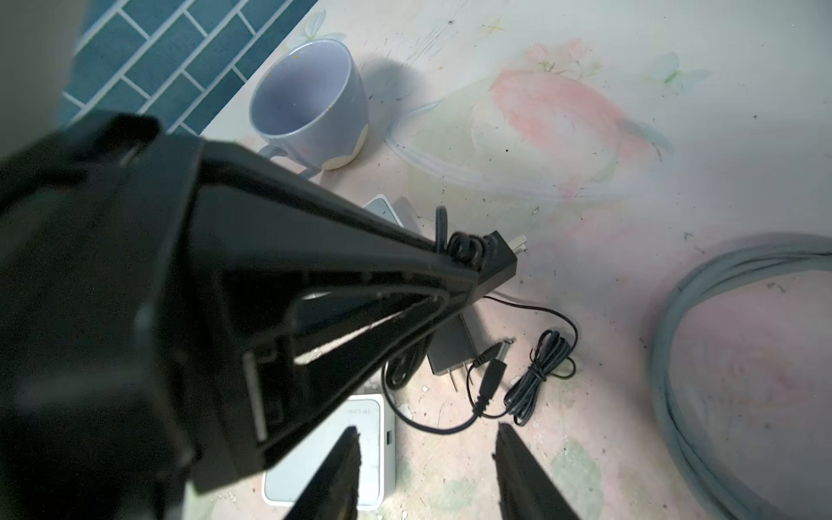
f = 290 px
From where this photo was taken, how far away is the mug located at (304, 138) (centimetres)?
Looks like 27.4 centimetres.
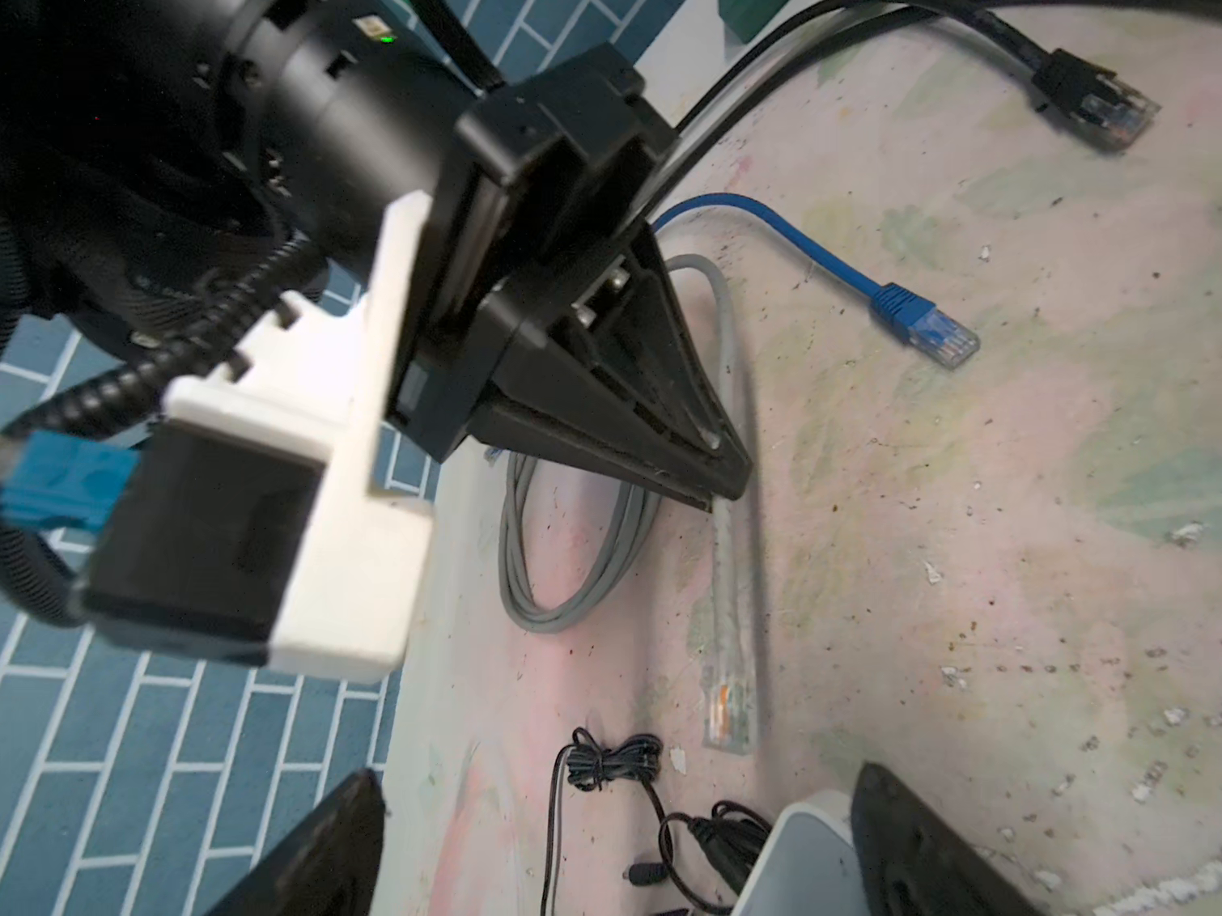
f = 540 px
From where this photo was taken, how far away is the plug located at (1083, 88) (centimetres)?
Looks like 18.5 centimetres.
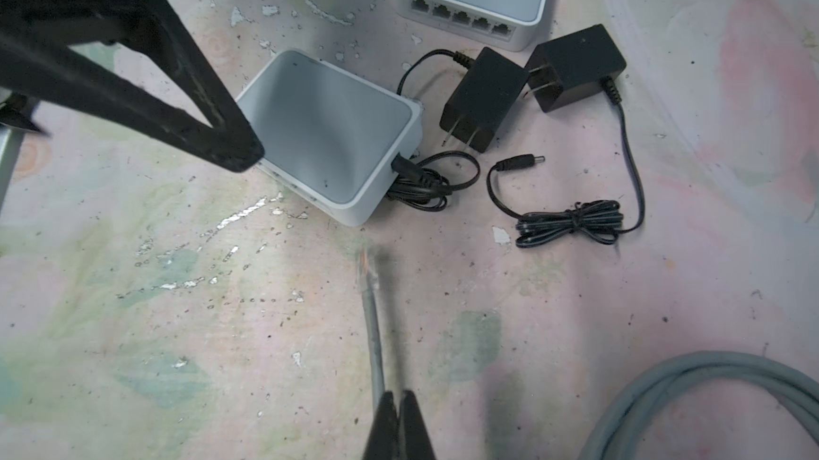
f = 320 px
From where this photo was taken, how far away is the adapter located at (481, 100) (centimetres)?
Looks like 19.4 centimetres.
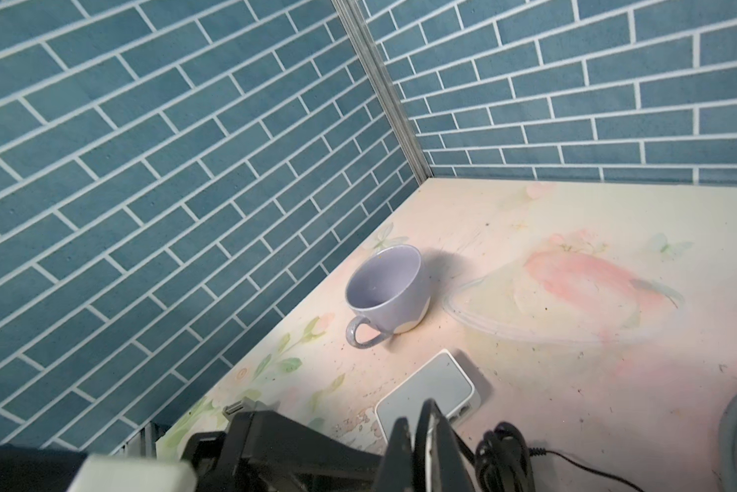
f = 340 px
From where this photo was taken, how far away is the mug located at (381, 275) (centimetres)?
Looks like 51.6 centimetres.
